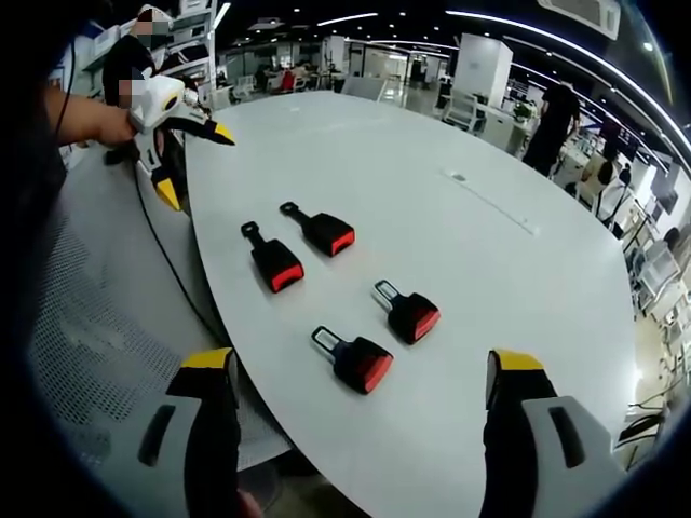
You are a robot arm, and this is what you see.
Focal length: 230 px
**Question:** Can you tell how far point (x=537, y=355) is from the camera?
**Answer:** Approximately 0.242 meters

**Question:** distance from point (x=219, y=117) to point (x=186, y=177)?
**Answer:** Approximately 0.870 meters

**Question:** does the camera sit more than 1.5 meters from point (x=324, y=63)
True or false?
**Answer:** True

**Question:** How far is it from point (x=324, y=63) over to point (x=537, y=355)?
**Answer:** Approximately 4.427 meters

